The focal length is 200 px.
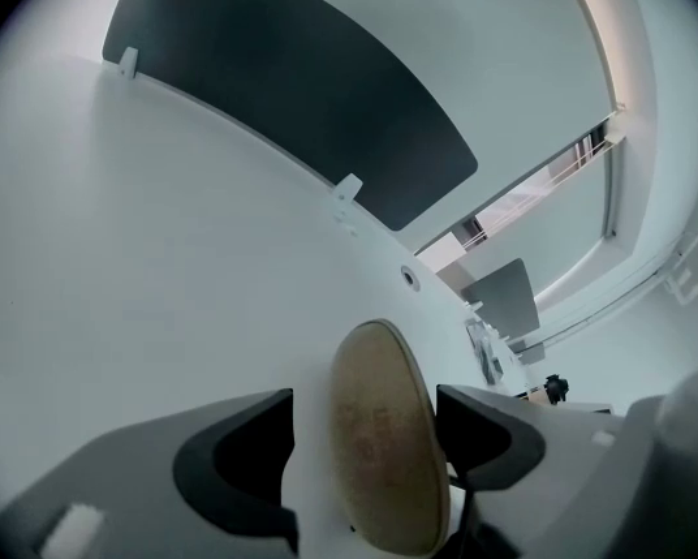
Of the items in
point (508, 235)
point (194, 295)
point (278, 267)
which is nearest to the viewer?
point (194, 295)

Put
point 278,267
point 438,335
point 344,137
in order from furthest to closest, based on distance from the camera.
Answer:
point 438,335 > point 344,137 > point 278,267

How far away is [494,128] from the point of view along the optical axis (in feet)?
1.345

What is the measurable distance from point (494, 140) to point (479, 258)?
55.0cm

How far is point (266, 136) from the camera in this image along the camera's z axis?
307 millimetres

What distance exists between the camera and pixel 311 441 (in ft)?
0.429

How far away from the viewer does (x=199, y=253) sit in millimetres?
158

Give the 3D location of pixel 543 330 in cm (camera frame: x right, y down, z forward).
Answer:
(163.8, 40.4, 116.9)

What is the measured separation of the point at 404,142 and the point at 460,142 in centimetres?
10.6

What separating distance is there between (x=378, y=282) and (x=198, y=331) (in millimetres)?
259

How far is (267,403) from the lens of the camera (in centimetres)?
6.7

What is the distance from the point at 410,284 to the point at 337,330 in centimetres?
24.3

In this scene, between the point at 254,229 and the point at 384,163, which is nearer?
the point at 254,229

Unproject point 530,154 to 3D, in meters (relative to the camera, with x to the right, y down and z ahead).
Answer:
(0.583, -0.436, 0.439)

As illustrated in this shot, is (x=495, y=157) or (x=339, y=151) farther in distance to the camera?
(x=495, y=157)

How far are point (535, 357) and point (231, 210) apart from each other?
7.980ft

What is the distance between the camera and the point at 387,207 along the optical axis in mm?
410

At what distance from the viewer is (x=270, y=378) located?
143 millimetres

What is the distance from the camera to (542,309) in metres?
0.884

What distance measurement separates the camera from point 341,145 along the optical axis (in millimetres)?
320

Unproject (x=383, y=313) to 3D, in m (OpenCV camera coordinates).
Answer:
(0.052, 0.051, 0.290)

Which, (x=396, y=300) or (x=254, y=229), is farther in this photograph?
(x=396, y=300)

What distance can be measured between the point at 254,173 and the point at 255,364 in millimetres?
258
